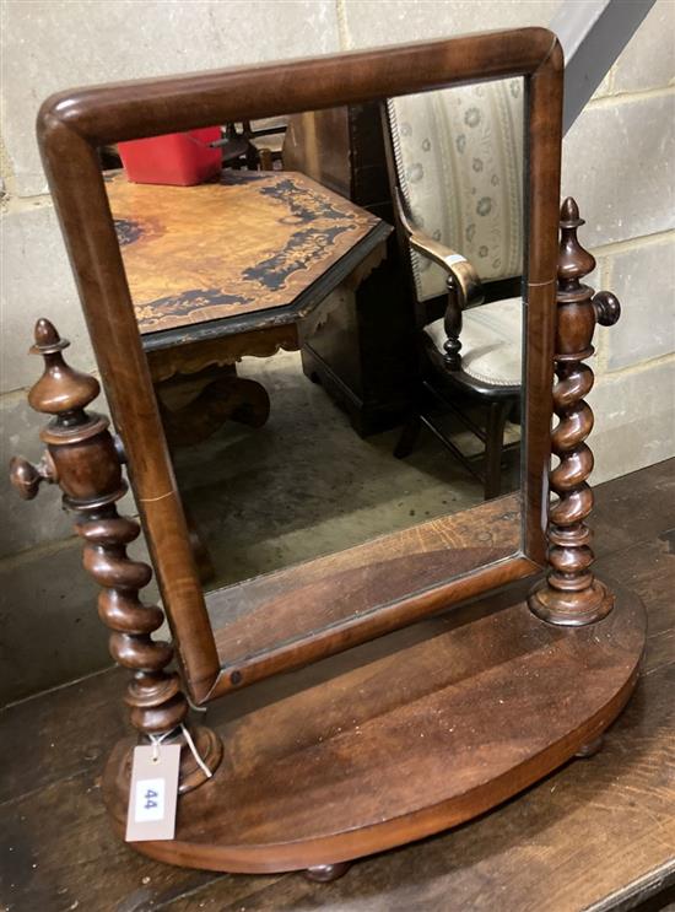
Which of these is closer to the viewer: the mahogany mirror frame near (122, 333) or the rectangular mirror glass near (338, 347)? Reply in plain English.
Out of the mahogany mirror frame near (122, 333) and the rectangular mirror glass near (338, 347), closest to the camera is the mahogany mirror frame.

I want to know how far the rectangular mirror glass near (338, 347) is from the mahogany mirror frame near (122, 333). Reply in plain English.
The direct distance between the rectangular mirror glass near (338, 347) and the mahogany mirror frame near (122, 333) works out to 0.208 metres.

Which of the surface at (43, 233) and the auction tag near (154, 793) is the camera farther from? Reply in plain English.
Of the two, the surface at (43, 233) and the auction tag near (154, 793), the farther is the surface at (43, 233).

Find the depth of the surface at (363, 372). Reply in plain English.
The camera sees the surface at (363, 372) at a depth of 1.103 metres.

